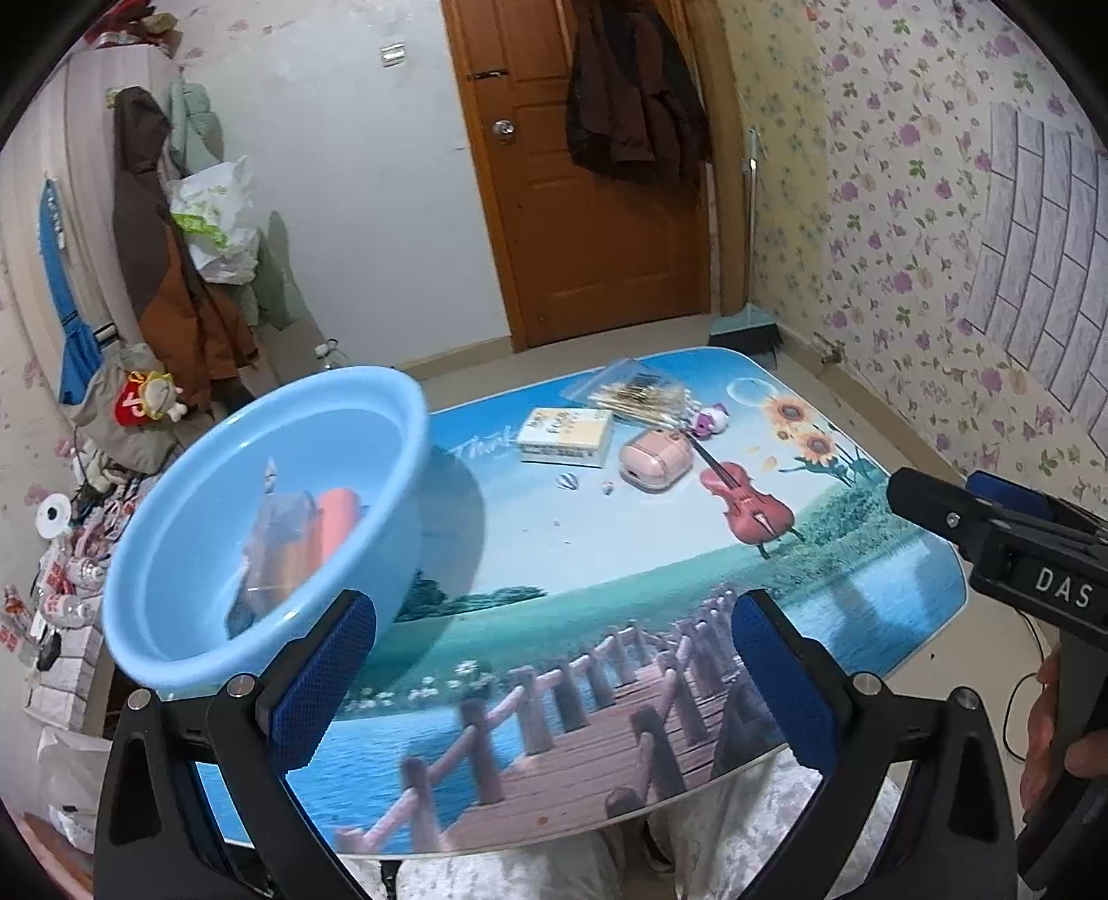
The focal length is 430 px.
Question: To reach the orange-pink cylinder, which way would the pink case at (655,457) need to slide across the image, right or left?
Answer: left

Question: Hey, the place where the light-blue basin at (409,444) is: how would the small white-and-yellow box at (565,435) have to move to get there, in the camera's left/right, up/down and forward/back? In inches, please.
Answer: 3 to the left; 1 down; 5 back

